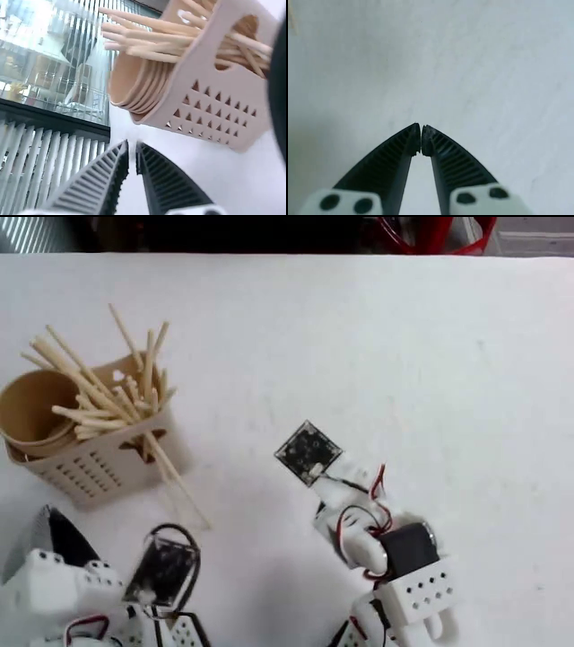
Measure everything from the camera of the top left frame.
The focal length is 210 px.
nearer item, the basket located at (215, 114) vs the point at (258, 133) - the basket located at (215, 114)
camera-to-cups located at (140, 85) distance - 0.19 m
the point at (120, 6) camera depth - 0.97 m
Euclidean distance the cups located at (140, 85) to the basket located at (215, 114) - 0.09 m
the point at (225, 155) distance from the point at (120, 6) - 0.88 m
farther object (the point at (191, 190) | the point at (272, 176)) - the point at (272, 176)
